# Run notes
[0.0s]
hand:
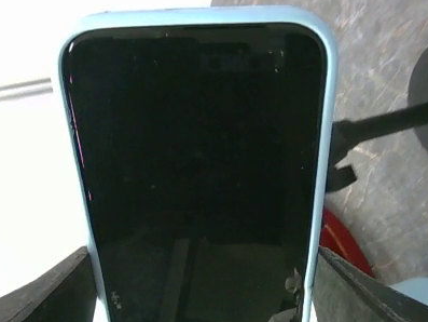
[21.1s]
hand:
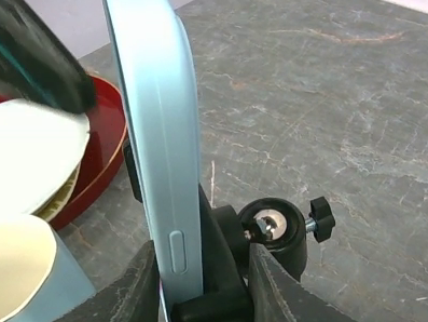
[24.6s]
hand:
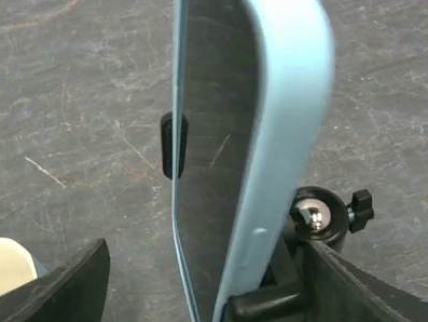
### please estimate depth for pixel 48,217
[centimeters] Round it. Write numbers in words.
thirty-nine centimetres

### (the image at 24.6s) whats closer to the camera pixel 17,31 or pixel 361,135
pixel 361,135

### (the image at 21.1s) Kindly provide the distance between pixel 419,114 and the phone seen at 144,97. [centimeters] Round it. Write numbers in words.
forty-three centimetres

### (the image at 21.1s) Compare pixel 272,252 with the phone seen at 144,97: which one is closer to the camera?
the phone seen at 144,97

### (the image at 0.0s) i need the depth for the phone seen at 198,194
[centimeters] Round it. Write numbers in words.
thirteen centimetres

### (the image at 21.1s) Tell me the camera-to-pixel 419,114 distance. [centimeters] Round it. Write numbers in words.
forty-four centimetres

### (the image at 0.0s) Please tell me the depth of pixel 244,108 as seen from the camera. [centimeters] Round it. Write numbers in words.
twelve centimetres

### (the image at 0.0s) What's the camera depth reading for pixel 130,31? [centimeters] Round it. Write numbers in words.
eleven centimetres

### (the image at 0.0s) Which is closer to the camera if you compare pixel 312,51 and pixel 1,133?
pixel 312,51

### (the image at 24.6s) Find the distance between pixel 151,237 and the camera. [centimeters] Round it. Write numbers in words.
thirty-six centimetres

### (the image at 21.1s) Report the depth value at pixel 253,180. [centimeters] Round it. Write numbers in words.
forty-two centimetres

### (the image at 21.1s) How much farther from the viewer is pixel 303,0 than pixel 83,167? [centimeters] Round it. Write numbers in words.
nineteen centimetres

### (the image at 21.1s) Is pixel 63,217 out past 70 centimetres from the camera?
no

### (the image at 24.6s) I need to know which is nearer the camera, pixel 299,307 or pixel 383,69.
pixel 299,307

